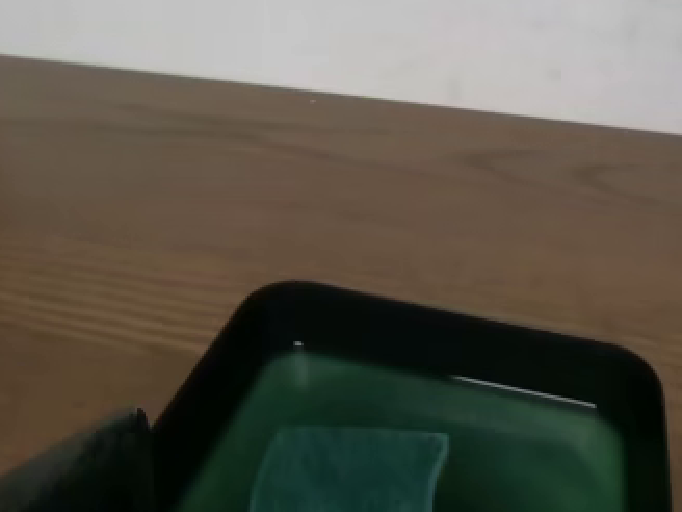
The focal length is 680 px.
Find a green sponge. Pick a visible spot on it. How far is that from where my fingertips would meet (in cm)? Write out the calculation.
Where the fingertips would meet: at (431, 449), depth ≈ 9.5 cm
Green sponge: at (348, 479), depth ≈ 24.6 cm
Forward = object depth - fingertip depth = 24.6 - 9.5 = 15.1 cm
Right of the fingertips ≈ -3.2 cm
Down from the fingertips ≈ 6.5 cm
Distance = sqrt(forward^2 + right^2 + down^2) = sqrt(15.1^2 + (-3.2)^2 + 6.5^2) = 16.7 cm
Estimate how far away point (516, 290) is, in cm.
39.2
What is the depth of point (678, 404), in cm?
32.6
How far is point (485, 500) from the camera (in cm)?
27.3
